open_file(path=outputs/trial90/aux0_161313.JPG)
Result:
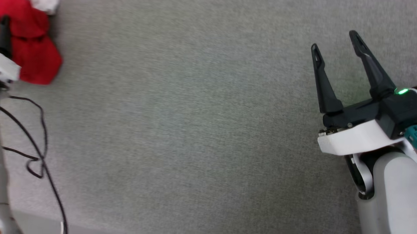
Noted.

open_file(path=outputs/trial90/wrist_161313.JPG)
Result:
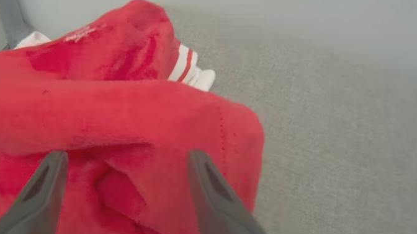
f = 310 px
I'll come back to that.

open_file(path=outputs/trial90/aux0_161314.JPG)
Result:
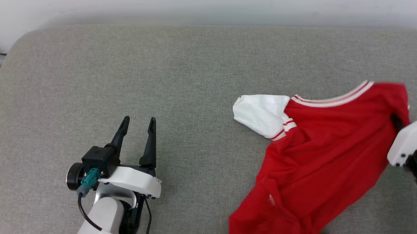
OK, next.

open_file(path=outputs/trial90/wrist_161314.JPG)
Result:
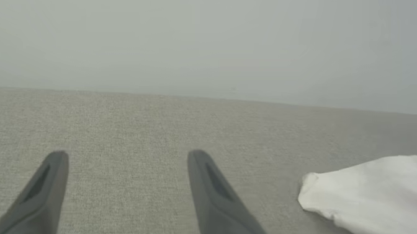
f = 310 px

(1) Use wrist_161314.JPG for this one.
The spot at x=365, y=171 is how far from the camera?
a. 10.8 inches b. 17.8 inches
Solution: a
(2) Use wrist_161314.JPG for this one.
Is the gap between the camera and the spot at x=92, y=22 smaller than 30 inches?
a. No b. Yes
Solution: b
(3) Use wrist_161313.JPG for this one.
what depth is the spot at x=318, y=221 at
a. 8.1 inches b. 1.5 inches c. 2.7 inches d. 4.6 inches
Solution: a
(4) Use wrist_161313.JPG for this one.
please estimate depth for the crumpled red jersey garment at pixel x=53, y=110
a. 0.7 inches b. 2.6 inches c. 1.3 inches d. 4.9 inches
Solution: d
